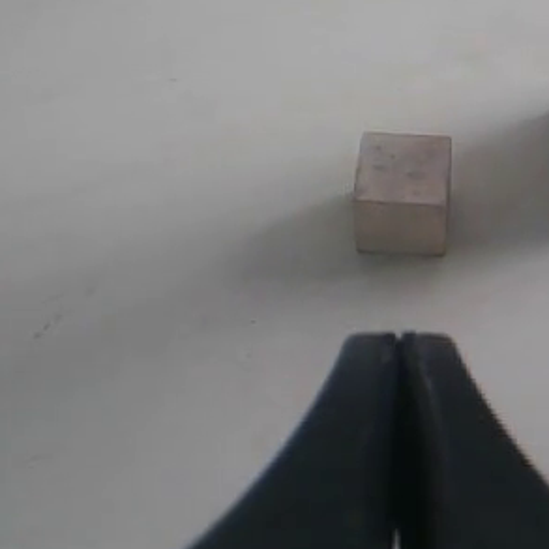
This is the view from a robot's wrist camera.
[request] Determine the physical width of the smallest cube at pixel (403, 175). I need it in centimetres.
[reply] 3.9cm
[request] How far is the smallest cube at pixel (403, 175) from where the picture was taken (centimetres)?
[reply] 39.4cm
